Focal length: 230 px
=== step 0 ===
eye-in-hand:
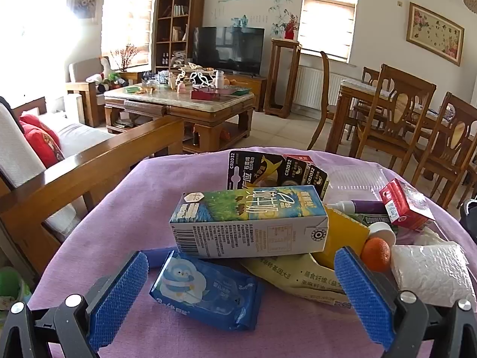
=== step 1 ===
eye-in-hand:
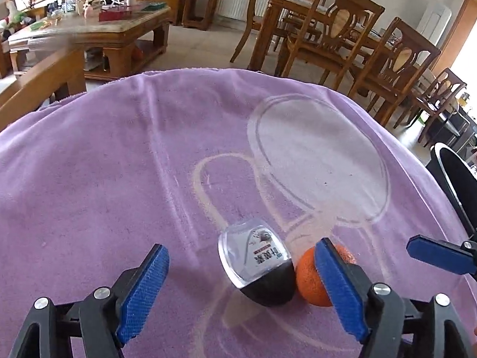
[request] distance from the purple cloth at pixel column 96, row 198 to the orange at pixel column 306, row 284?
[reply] It's about 5 inches.
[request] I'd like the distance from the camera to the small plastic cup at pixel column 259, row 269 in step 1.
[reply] Estimated at 4 inches.
